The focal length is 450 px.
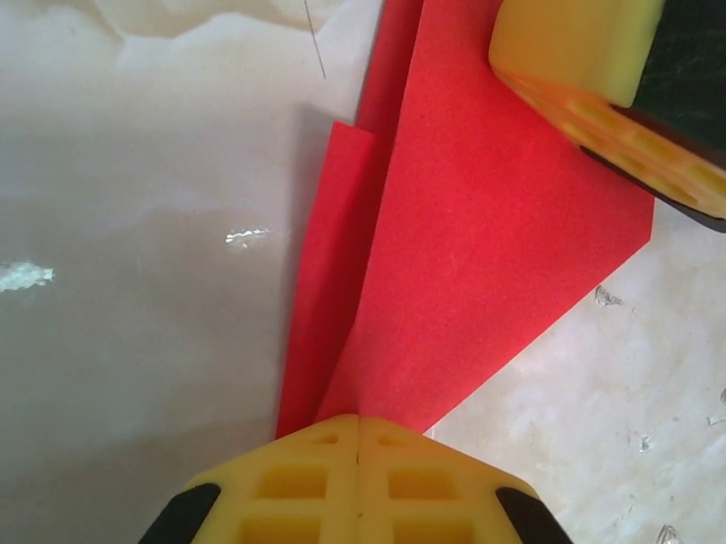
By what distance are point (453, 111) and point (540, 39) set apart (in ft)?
0.07

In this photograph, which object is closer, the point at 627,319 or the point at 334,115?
the point at 334,115

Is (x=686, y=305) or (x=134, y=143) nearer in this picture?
(x=134, y=143)

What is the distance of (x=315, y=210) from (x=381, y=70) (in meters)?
0.03

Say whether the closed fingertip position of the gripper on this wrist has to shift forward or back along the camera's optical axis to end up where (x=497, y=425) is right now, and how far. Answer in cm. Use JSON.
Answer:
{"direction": "forward", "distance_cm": 2.1}

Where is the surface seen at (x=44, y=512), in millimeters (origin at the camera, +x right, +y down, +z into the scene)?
(-52, 40, 74)

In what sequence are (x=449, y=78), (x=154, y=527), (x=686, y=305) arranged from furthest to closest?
(x=686, y=305)
(x=449, y=78)
(x=154, y=527)

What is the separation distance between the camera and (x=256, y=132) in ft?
0.27

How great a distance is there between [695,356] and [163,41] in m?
0.18

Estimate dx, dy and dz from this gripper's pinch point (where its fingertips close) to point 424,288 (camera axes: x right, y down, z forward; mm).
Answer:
(14, -31, 5)

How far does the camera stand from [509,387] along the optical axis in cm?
11.6

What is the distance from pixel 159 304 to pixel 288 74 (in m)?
0.05

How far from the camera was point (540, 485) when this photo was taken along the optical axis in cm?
12.4

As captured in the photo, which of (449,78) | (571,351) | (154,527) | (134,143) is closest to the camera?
(154,527)

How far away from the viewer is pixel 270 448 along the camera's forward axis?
0.07m

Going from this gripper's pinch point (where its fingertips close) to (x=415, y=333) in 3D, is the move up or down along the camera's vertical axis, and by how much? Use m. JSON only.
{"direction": "up", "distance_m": 0.021}

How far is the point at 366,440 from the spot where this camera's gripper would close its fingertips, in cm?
1.6

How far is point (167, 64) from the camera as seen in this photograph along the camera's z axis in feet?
0.25

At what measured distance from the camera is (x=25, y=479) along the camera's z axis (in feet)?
0.24

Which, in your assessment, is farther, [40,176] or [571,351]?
[571,351]

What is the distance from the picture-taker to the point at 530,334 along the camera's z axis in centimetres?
11.5

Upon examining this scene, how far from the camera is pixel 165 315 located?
79 mm

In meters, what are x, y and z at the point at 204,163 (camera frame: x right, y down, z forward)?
(-0.027, -0.020, 0.079)

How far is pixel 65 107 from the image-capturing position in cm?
7.0

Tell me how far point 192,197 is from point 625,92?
0.07 metres

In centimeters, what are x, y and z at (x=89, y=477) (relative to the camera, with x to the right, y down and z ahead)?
(-4.6, 3.5, 7.6)
